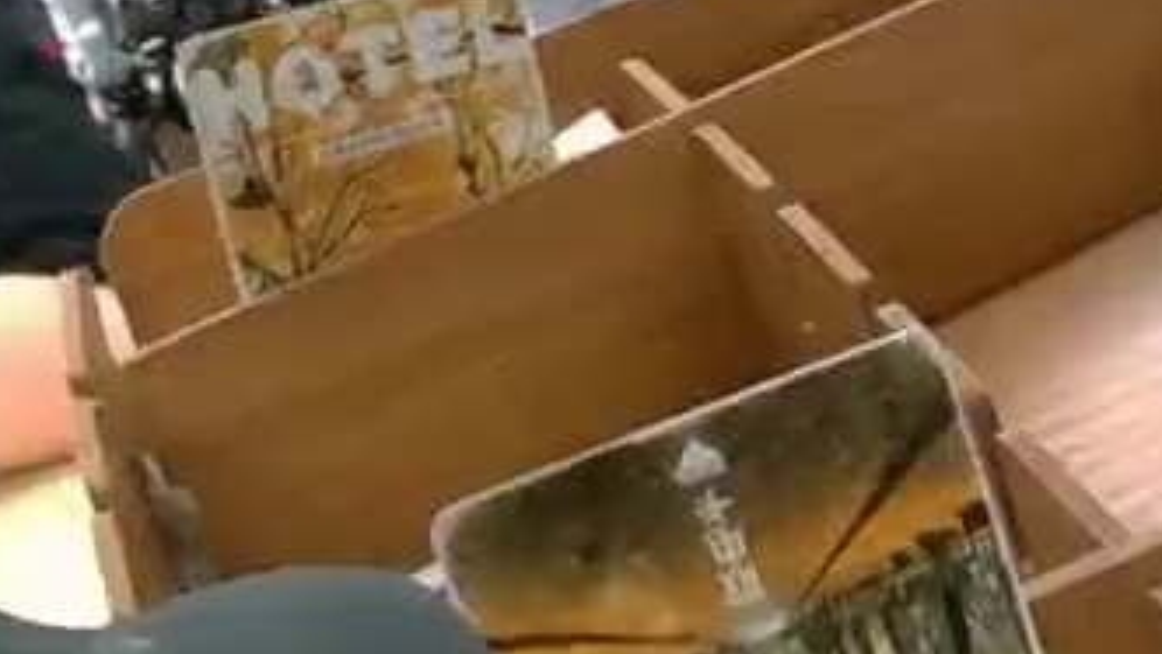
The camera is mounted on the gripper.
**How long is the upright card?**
54 mm

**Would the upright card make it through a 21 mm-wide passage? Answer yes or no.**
no

